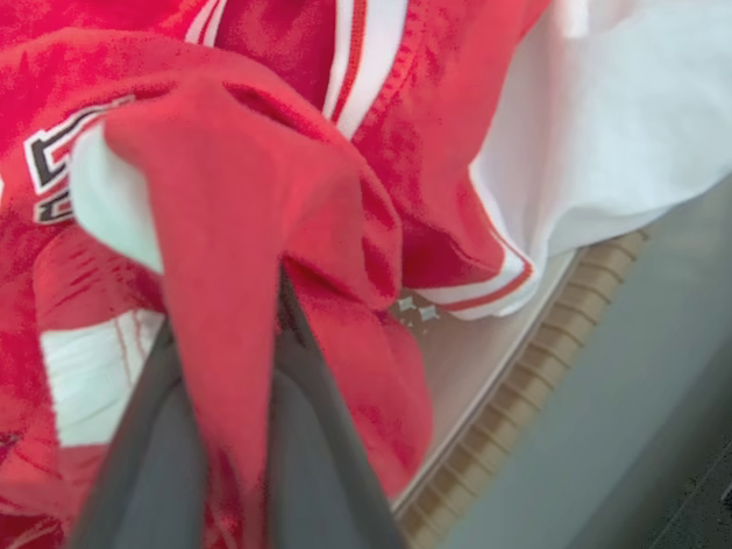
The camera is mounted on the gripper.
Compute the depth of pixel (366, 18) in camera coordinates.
0.142 m.
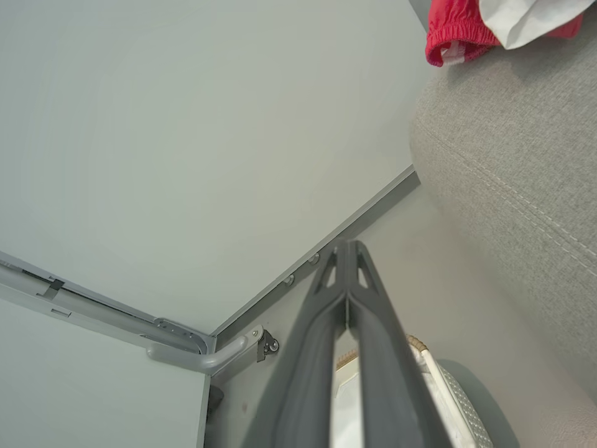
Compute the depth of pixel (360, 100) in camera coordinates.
0.608 m.
